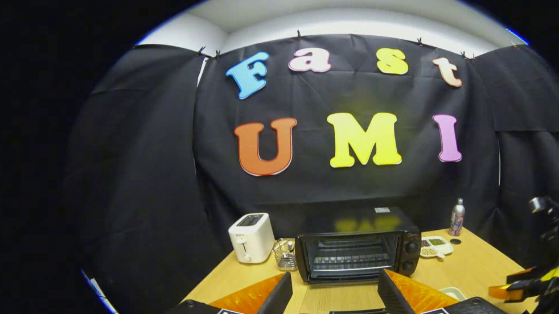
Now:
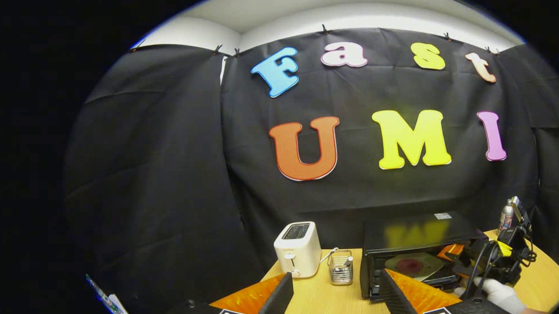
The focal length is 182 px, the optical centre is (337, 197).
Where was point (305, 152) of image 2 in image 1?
[264, 149]
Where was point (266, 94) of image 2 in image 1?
[235, 96]
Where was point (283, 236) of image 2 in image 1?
[238, 224]
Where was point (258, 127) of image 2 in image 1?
[226, 125]
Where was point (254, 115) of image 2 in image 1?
[223, 114]
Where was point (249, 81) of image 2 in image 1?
[223, 82]
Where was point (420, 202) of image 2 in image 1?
[369, 198]
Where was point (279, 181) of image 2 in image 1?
[239, 175]
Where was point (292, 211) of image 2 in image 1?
[250, 204]
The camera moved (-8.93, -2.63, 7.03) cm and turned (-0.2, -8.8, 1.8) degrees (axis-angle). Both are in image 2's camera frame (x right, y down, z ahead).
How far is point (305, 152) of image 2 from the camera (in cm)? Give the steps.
Same point in image 1: (264, 149)
Lens distortion: too large to triangulate
Depth ≈ 75.5 cm
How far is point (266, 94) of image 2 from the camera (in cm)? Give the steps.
Same point in image 1: (235, 96)
Lens distortion: too large to triangulate
Depth ≈ 71.8 cm
